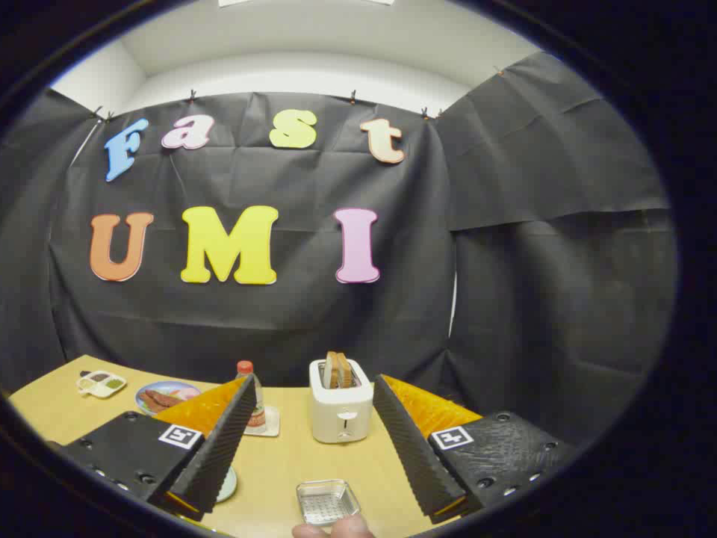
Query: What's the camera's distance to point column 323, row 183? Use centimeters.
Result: roughly 86.9 cm
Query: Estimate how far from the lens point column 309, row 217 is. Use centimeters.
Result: roughly 84.0 cm
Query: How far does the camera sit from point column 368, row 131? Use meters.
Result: roughly 0.957 m
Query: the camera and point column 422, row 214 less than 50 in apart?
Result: yep
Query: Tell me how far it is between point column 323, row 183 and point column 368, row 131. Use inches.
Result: roughly 16.7 in
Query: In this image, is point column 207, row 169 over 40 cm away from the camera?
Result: yep
